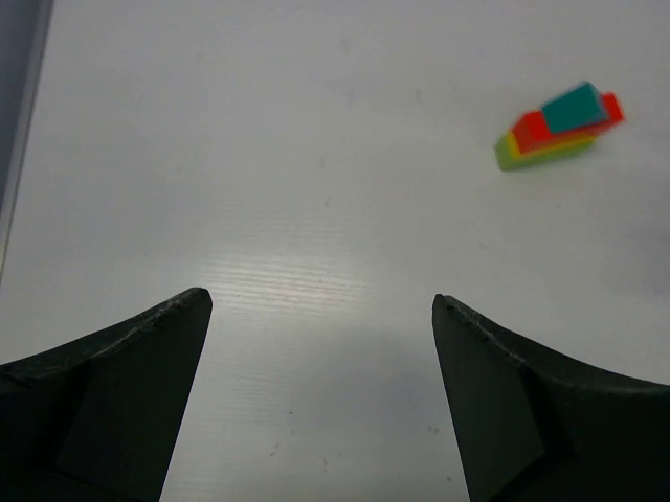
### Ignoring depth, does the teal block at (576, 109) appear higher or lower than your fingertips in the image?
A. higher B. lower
A

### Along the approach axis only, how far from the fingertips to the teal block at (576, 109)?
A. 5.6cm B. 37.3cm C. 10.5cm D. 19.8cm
D

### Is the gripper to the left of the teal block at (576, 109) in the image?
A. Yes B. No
A

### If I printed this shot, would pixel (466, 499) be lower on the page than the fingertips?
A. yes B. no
A

